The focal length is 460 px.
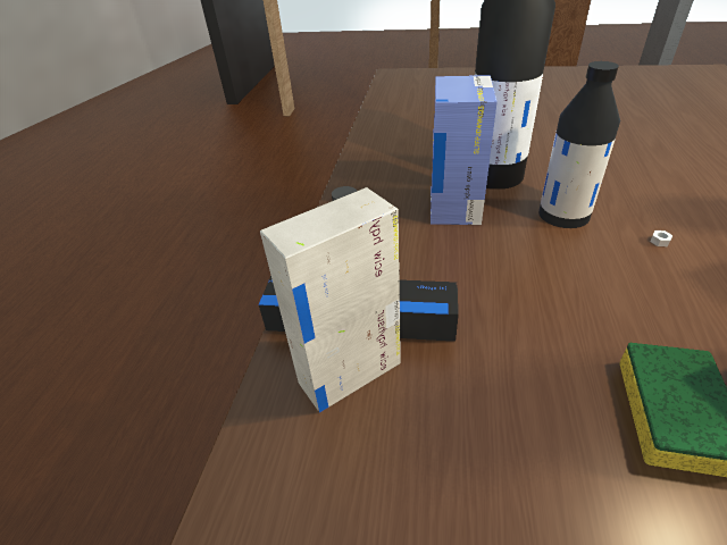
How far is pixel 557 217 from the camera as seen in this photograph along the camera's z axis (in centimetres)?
59.5

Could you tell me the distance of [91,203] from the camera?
7.053 feet

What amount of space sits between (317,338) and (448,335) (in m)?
0.160

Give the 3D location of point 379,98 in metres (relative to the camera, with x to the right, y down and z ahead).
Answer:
(0.036, -0.377, 0.993)

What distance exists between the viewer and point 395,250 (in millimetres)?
356

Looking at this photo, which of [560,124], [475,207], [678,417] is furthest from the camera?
[475,207]

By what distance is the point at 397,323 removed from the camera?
0.409 m

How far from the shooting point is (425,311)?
17.52 inches

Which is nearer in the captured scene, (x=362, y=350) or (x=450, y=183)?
(x=362, y=350)

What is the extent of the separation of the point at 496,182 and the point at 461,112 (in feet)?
0.599

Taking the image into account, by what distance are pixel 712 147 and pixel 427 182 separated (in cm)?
46.8

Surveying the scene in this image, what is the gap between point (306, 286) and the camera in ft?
1.052

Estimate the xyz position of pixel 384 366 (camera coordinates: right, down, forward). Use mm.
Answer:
(20, 89, 435)

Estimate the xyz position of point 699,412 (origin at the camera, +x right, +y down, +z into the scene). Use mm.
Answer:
(262, 110, 359)

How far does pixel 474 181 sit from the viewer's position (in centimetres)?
57.4

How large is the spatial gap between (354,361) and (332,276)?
10.5 cm

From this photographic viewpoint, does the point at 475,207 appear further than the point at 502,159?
No

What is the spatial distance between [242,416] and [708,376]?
401 mm

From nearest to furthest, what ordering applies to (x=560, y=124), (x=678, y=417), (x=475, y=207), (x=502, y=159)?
(x=678, y=417) < (x=560, y=124) < (x=475, y=207) < (x=502, y=159)

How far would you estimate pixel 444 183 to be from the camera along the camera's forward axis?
0.581 metres

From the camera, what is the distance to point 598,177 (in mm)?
554

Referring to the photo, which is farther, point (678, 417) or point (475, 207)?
point (475, 207)

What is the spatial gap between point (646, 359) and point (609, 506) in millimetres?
132
